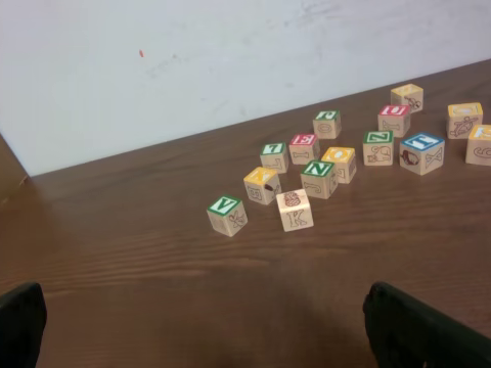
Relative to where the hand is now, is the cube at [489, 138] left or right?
right

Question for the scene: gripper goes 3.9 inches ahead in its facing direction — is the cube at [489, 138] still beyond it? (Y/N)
Y

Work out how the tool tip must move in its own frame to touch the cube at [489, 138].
11.0 inches right, 1.1 inches down and 9.3 inches forward

